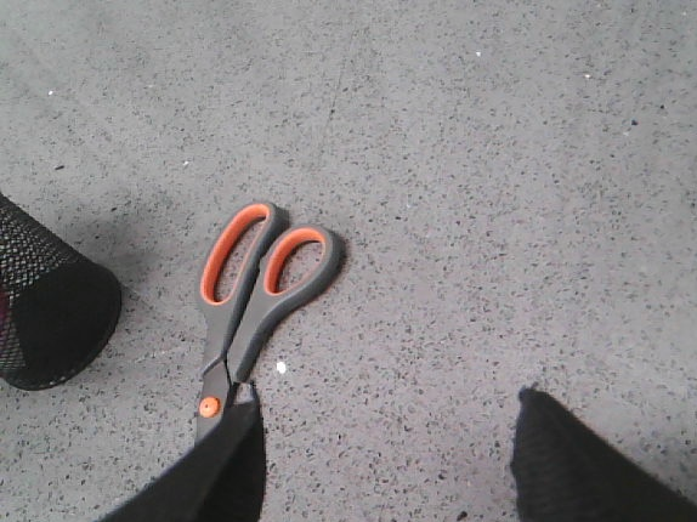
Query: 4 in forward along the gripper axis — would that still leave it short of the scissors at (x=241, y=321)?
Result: yes
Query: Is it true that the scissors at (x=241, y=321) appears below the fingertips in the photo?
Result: No.
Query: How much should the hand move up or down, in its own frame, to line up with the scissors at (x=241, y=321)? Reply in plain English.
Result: The TCP, moving up or down in the gripper's frame to center on the scissors at (x=241, y=321), needs to go 0.060 m down.
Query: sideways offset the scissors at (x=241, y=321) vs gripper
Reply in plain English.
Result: The left-right offset of the scissors at (x=241, y=321) with respect to the end effector is 0.078 m to the left.
